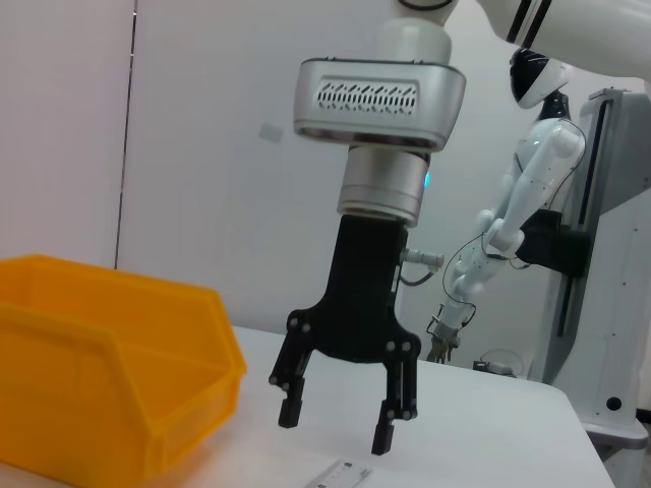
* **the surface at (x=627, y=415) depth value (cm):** 191
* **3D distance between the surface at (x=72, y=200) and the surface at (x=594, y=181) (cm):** 162
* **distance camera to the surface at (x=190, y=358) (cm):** 51
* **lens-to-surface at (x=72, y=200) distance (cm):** 73
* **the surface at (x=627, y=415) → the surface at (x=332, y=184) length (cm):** 156
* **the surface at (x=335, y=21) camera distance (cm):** 78
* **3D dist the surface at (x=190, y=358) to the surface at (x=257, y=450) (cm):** 9
